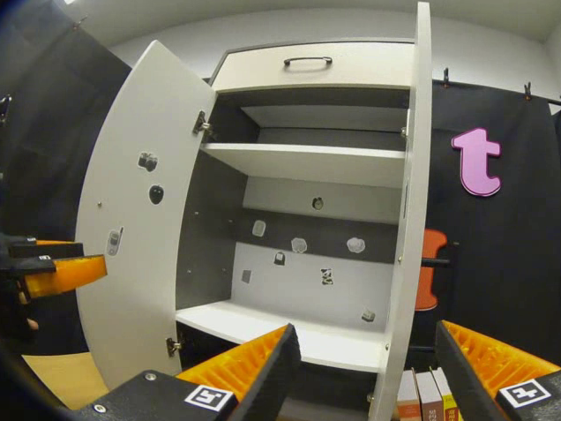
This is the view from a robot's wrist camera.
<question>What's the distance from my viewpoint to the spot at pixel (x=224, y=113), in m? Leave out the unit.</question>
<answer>0.709</answer>
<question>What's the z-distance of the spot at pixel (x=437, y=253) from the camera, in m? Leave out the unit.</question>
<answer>0.815</answer>
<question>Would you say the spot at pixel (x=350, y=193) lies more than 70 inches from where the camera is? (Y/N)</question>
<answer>N</answer>
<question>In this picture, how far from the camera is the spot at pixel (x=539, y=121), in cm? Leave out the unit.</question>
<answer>74.3</answer>
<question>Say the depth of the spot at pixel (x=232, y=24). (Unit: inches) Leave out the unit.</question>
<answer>75.1</answer>
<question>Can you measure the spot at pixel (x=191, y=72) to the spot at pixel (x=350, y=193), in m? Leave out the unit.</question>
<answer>0.580</answer>
